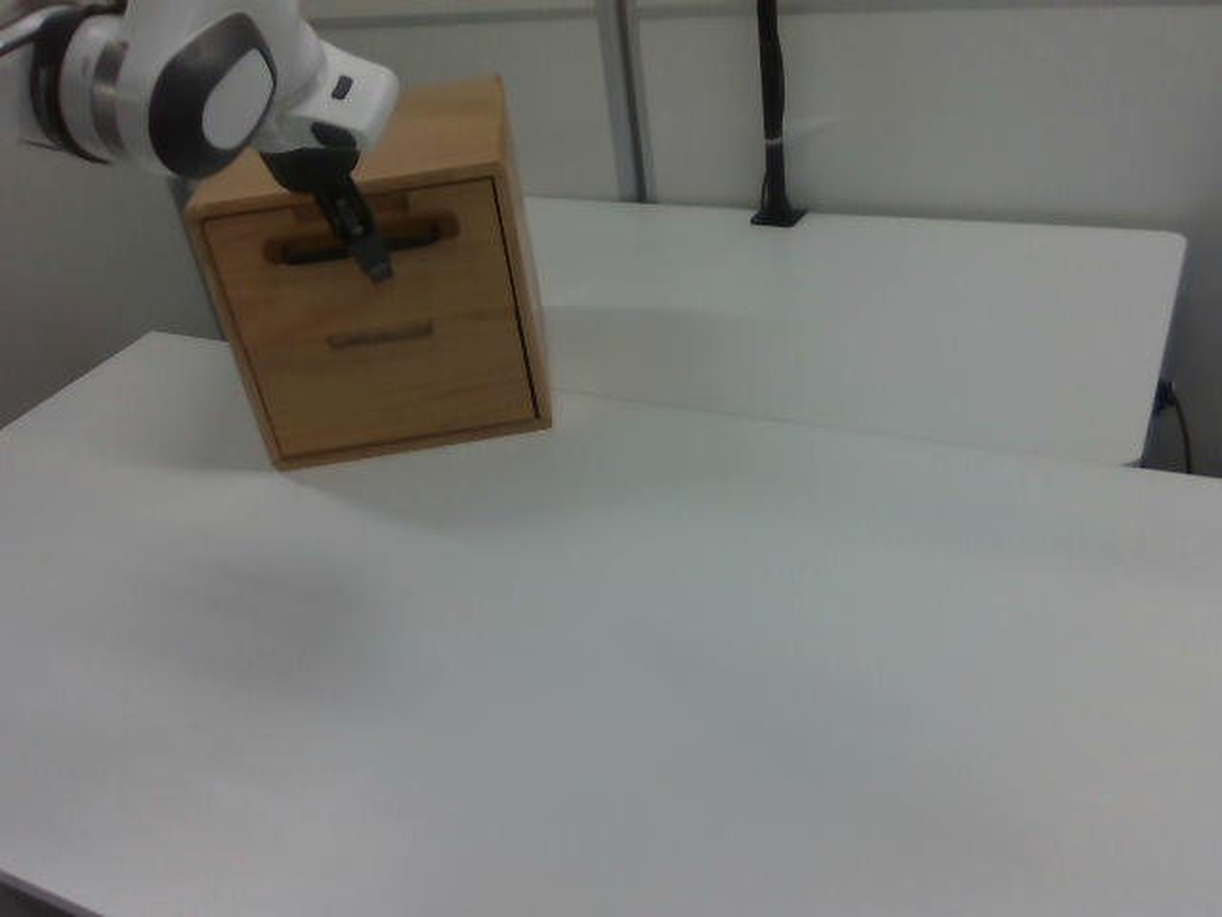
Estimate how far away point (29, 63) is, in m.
0.74
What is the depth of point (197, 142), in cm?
74.1
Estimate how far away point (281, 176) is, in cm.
90.5
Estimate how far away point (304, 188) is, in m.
0.91
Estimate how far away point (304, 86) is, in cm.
83.1
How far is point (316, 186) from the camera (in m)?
0.91
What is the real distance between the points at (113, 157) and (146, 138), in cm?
4.8
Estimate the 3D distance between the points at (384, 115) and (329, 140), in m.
0.04
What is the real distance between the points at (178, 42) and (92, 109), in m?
0.07
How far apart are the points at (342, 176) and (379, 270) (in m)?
0.11
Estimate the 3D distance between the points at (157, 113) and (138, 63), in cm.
3.3
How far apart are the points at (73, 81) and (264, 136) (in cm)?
14.6
